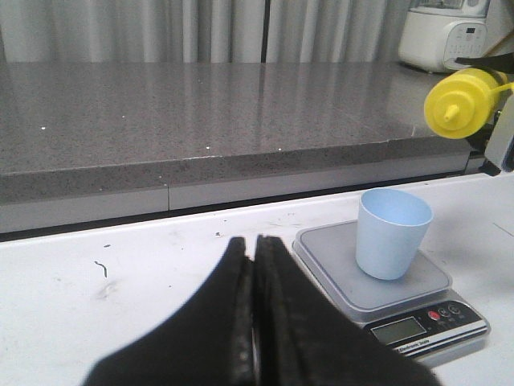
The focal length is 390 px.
Input: Looking at this picture, how long is the cup, in inches? Format: JSON
Output: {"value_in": 4.0}
Input: From the camera, how far is the scale at (413, 313), in inches? Format: JSON
Output: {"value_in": 16.6}
Input: I'd like the distance from the camera to the white appliance at (445, 31). Give it in inches. Format: JSON
Output: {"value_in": 44.3}
Input: What is the true 3D distance from the cup at (386, 259) to the white appliance at (445, 31), in inches? Format: JSON
Output: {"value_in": 37.3}
